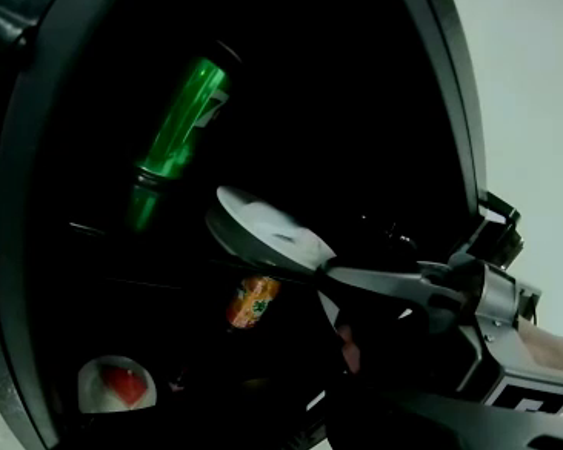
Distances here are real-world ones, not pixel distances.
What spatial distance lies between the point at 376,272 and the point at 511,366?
97 mm

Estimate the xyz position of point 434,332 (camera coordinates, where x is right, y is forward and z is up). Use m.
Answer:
(0.102, 0.124, -0.070)

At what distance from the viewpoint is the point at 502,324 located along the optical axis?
8.9 cm

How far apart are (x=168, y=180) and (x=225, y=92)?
8.1cm

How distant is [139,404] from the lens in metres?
0.300

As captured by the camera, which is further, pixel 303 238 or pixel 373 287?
pixel 303 238

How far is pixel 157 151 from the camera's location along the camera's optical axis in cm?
16.8

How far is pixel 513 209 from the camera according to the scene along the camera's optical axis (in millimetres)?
188

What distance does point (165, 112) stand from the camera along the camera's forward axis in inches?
6.39

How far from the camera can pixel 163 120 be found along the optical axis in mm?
163

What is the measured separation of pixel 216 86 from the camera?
0.163m

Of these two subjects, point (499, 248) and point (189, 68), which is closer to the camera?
point (189, 68)

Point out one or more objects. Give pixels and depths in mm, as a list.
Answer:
- green can (179, 126): 165 mm

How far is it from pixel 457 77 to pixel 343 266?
0.135 m

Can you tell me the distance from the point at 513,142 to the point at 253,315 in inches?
29.24

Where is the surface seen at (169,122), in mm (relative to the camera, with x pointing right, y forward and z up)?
(-83, 164, 77)

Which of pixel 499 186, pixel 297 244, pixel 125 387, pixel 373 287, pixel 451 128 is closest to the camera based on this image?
pixel 451 128

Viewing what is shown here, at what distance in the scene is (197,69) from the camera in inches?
6.06
